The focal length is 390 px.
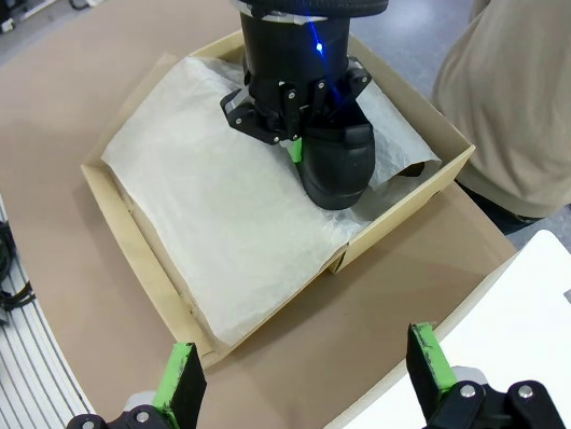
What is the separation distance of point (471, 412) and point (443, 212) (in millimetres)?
480

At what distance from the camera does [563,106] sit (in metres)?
0.44

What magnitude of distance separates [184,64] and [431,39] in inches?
77.92

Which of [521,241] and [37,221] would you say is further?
[521,241]

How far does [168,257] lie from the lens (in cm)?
49.7

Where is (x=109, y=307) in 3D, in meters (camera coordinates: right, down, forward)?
(-0.233, 0.122, 0.470)

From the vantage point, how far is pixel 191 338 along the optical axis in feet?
1.44

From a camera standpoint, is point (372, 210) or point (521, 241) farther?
point (521, 241)

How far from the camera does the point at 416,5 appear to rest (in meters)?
2.14

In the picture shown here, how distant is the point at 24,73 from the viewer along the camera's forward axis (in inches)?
25.64

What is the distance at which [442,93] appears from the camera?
67.9 cm

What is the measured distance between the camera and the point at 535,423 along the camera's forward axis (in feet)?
0.23

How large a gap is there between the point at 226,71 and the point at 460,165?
0.34m

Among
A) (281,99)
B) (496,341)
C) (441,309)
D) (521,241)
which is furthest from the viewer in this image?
(521,241)

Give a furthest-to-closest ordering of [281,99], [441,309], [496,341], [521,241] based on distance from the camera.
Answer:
[521,241], [441,309], [496,341], [281,99]

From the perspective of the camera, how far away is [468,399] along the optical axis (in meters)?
0.08

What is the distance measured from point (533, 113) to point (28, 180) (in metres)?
0.81

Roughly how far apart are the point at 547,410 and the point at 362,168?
0.947 feet

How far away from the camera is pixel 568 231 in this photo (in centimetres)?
137.7

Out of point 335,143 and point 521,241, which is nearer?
point 335,143

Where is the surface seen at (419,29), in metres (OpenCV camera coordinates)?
(0.782, -1.096, 2.032)

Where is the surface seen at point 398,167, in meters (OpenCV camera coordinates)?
(0.131, -0.055, 0.440)

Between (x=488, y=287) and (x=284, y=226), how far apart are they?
225mm
